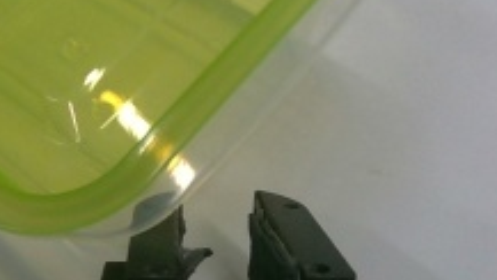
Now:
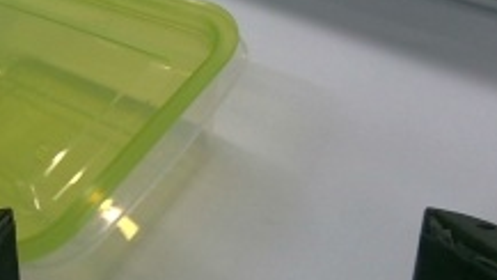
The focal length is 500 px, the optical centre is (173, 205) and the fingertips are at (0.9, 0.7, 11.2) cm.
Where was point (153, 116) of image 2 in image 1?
[248, 26]
